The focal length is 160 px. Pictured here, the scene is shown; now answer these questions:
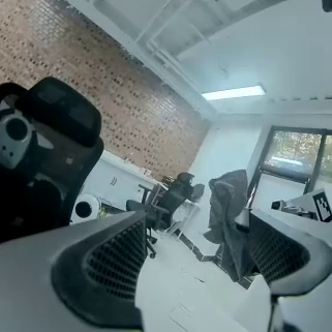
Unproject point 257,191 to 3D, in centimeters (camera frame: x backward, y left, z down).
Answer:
(-239.4, -152.6, 49.3)

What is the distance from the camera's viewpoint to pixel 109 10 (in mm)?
1942

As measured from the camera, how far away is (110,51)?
2207mm

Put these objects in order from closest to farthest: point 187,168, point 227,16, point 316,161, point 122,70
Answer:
point 227,16
point 316,161
point 122,70
point 187,168

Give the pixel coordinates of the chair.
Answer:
(24, 164)

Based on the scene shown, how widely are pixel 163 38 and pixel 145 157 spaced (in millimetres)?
2123

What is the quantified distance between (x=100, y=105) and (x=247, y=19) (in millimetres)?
2398

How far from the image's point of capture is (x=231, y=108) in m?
2.894

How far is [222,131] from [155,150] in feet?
4.791

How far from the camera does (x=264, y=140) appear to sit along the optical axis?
2.396m

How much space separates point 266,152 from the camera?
7.828ft

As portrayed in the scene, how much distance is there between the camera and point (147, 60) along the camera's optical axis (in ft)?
7.974

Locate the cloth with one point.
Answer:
(225, 222)

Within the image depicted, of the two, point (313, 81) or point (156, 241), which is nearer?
point (313, 81)

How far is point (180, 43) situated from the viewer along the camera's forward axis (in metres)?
2.039

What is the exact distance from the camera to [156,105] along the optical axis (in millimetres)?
2820

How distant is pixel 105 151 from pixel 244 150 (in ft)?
7.840

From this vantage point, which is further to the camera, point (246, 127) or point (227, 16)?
point (246, 127)

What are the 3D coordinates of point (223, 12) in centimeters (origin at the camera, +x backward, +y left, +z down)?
(-117.8, -58.1, -174.4)
